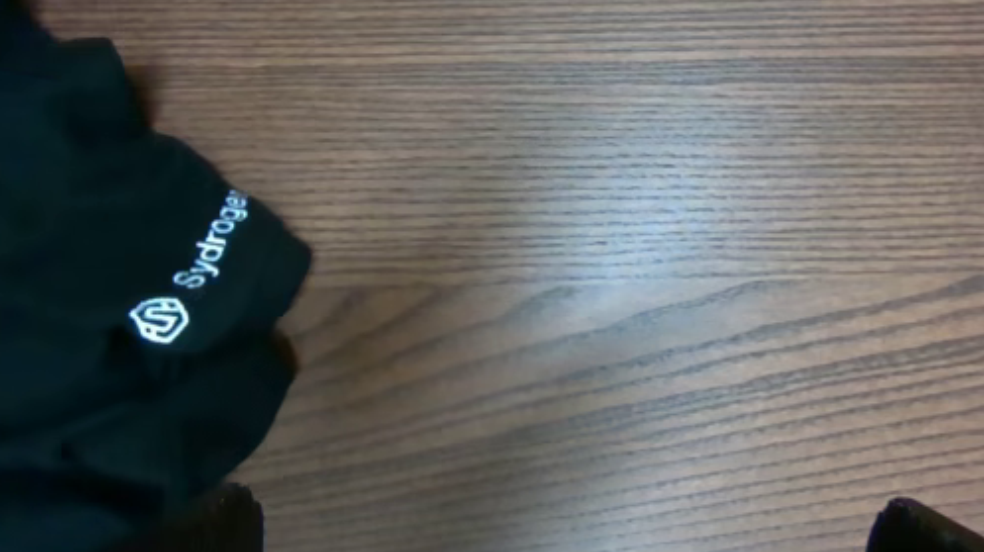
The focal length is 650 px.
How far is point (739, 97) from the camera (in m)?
0.267
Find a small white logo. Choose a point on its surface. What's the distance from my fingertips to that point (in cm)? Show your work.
Where the fingertips would meet: at (563, 521), depth: about 9.5 cm
Small white logo: at (161, 315), depth: about 21.4 cm
Forward = object depth - fingertip depth = 21.4 - 9.5 = 11.9 cm
Right of the fingertips: about -13.6 cm
Down from the fingertips: about -2.7 cm
Straight-line distance = sqrt(forward^2 + right^2 + down^2) = sqrt(11.9^2 + (-13.6)^2 + (-2.7)^2) = 18.3 cm
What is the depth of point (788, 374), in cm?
27.1
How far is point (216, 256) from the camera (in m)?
0.226
